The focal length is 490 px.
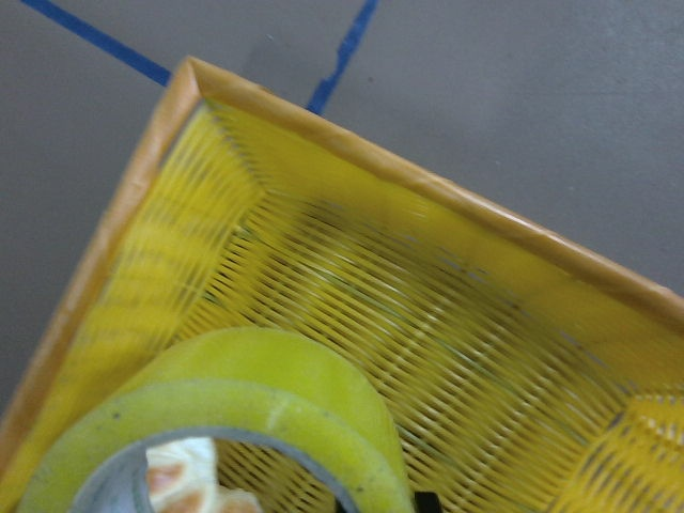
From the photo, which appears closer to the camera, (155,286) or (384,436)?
(384,436)

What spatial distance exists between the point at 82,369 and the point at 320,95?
19.2 centimetres

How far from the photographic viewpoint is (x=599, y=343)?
0.733 feet

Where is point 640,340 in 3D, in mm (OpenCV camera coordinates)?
(121, 35, 201)

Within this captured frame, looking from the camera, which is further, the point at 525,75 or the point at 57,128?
the point at 57,128

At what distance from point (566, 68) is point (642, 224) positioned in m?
0.09

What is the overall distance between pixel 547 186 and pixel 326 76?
13.6 cm

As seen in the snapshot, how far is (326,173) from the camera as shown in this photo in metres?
0.23

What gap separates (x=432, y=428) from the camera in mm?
253

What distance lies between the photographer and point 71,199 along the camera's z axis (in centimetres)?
32.2

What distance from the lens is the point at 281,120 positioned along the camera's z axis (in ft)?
0.70

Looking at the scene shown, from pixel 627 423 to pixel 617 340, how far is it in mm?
45

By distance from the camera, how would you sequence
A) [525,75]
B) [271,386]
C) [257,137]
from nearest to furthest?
[271,386]
[257,137]
[525,75]

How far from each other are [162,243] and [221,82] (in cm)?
8.6

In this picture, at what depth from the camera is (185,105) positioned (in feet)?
0.74

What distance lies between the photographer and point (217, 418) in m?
0.12

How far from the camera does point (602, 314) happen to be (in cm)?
20.5

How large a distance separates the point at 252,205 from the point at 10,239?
0.18 meters

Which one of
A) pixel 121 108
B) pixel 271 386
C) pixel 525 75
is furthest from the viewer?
pixel 121 108

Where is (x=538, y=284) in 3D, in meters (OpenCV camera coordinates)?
(0.085, 0.013, 0.216)

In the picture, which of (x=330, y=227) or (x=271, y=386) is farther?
(x=330, y=227)

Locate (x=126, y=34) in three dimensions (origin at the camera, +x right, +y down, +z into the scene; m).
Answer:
(-0.139, -0.141, 0.316)

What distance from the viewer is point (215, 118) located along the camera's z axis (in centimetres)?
23.3
